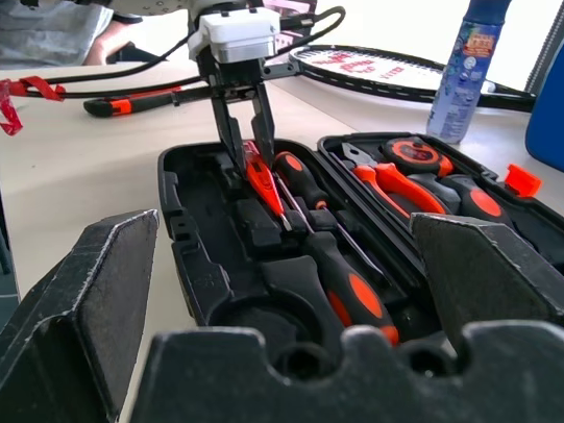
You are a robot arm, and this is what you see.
how far past the point at column 314, row 269 is the point at column 227, row 124, depth-wise About 9.1 centimetres.
Need depth of the point at column 131, row 322 from the camera. About 7.8 centimetres.
Could you figure out which of the point at column 558, row 128 and the point at column 525, row 308 is farther away? The point at column 558, row 128.
